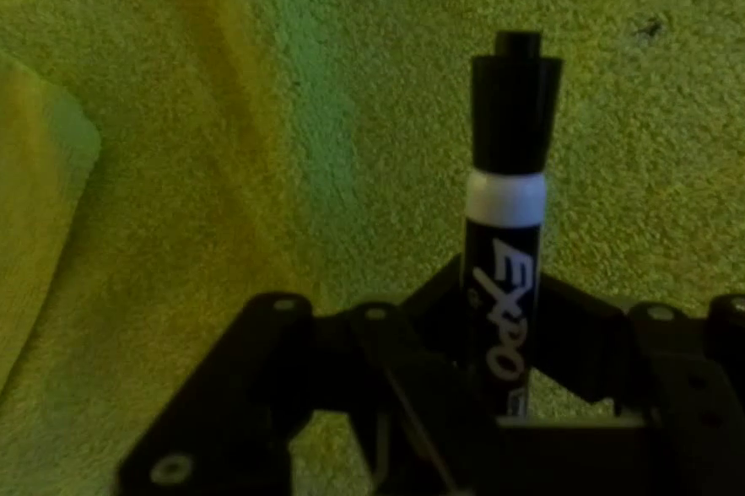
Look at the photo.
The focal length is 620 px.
To slide the towel at (253, 43) toward the centre of the photo, which side of it should I push, right or left?
Left

If this photo were rotated 180 degrees, would the towel at (253, 43) end up right of centre?
Yes

